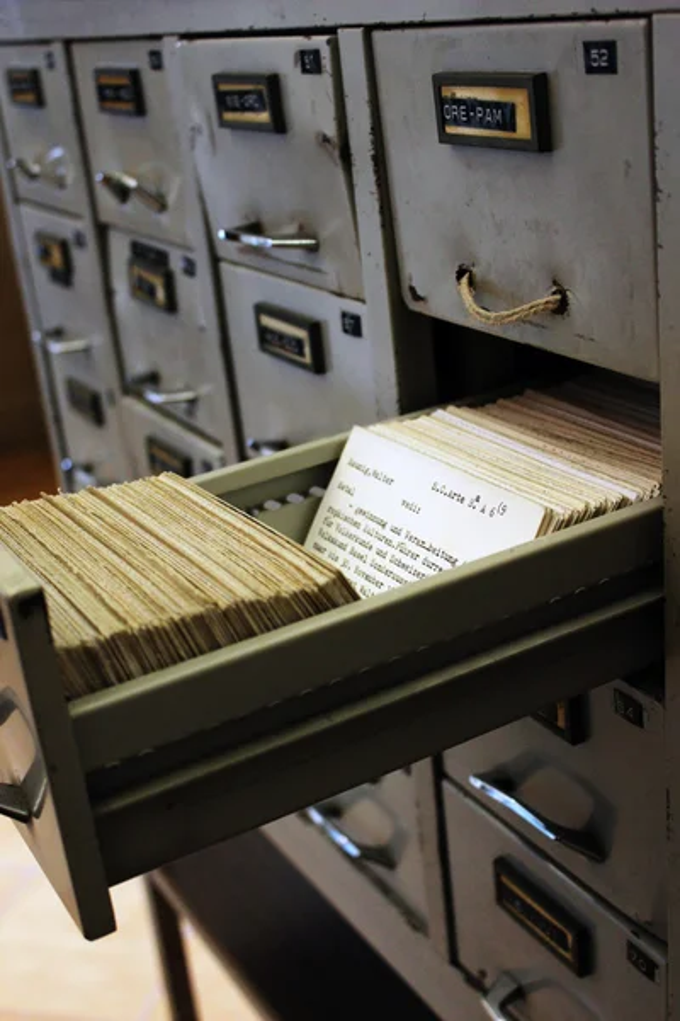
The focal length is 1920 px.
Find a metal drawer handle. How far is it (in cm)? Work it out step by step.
Position in the image: (538, 819)
Edges: (470, 776), (604, 860)
Size in pixels = √((604 - 470)² + (860 - 776)²) = 158 px
Physical size ≈ 8.7 cm
Depth = focal length × physical size / size in pixels = 1920 × 8.7 / 158 = 105.7 cm
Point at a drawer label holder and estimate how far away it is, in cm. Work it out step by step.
Position in the image: (543, 918)
Edges: (493, 863), (590, 970)
Size in pixels = √((590 - 493)² + (970 - 863)²) = 144 px
Physical size ≈ 8.4 cm
Depth = focal length × physical size / size in pixels = 1920 × 8.4 / 144 = 112.0 cm
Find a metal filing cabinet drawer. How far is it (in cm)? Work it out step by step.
Position in the image: (522, 184)
Edges: (461, 28), (611, 368)
Size in pixels = √((611 - 461)² + (368 - 28)²) = 372 px
Physical size ≈ 18.4 cm
Depth = focal length × physical size / size in pixels = 1920 × 18.4 / 372 = 95.0 cm
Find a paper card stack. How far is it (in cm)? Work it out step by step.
Position in the image: (487, 479)
Edges: (306, 540), (657, 424)
Size in pixels = √((657 - 306)² + (540 - 424)²) = 370 px
Physical size ≈ 19.4 cm
Depth = focal length × physical size / size in pixels = 1920 × 19.4 / 370 = 100.7 cm
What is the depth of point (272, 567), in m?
0.890
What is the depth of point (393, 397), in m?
1.138
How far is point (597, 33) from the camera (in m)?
0.887
